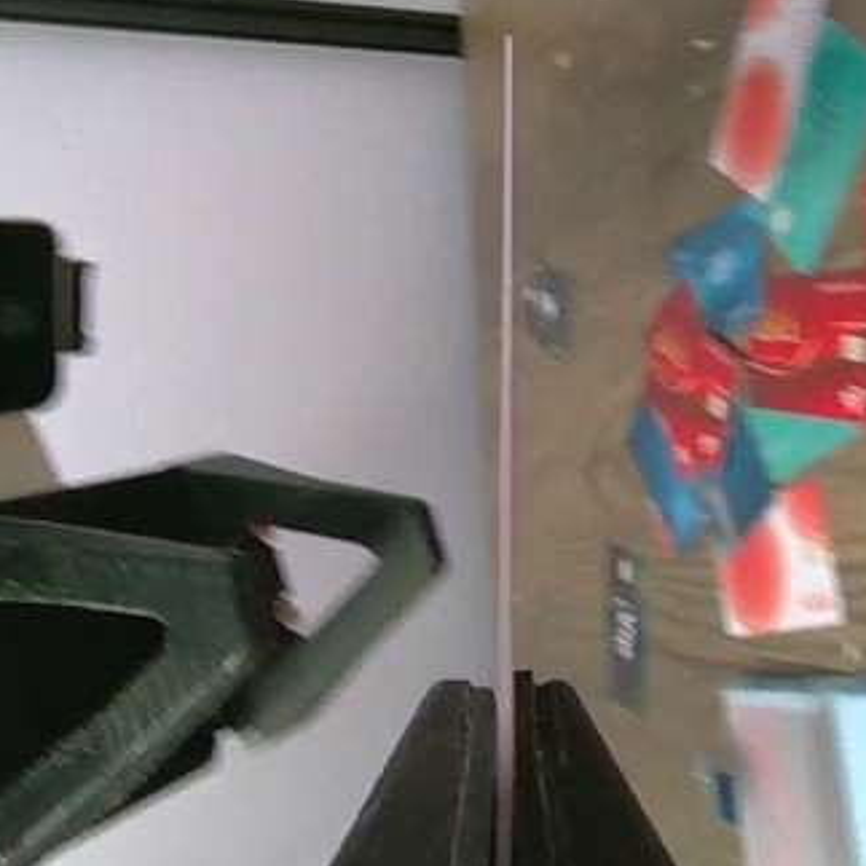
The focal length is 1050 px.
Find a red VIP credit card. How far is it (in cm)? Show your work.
Pixel: (690, 365)
Edges: (687, 473), (695, 301)
Span in pixels = sqrt((695 - 687)^2 + (473 - 301)^2) = 172 px
Physical span ≈ 8.2 cm
Distance from the camera = focal length * physical span / span in pixels = 1050 * 8.2 / 172 = 50.1 cm
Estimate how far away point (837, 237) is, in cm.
38.5
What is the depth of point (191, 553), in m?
0.157
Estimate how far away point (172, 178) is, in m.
0.850
